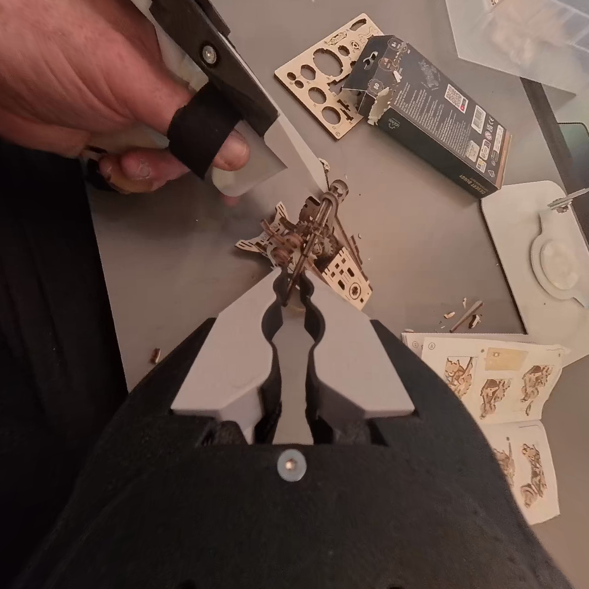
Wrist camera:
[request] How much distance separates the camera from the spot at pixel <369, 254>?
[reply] roughly 24.3 cm
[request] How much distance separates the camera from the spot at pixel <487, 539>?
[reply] roughly 4.1 cm
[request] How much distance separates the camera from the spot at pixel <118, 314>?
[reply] roughly 17.4 cm
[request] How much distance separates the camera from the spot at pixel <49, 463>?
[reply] roughly 14.7 cm
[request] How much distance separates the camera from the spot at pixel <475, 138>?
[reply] roughly 27.7 cm
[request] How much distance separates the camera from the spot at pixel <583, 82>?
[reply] roughly 39.0 cm
